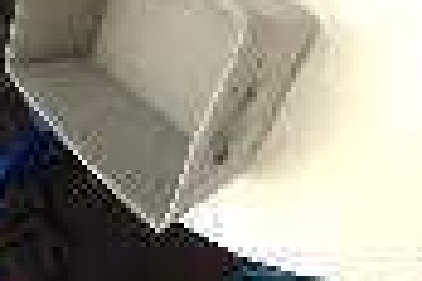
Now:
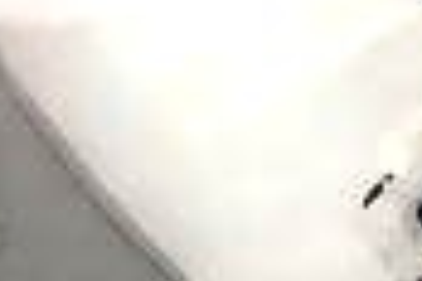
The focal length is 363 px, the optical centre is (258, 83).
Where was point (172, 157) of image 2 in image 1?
out of view
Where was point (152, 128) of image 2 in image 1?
out of view
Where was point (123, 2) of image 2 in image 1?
out of view
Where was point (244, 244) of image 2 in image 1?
out of view
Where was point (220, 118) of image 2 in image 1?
out of view
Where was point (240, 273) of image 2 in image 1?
out of view
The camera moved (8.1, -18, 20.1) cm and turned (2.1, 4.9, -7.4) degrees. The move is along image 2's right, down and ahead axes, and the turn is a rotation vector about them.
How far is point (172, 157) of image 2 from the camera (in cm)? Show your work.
In image 1: out of view, so can't triangulate
Depth ≈ 20.4 cm
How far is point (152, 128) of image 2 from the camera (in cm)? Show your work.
In image 1: out of view, so can't triangulate
Depth ≈ 20.9 cm
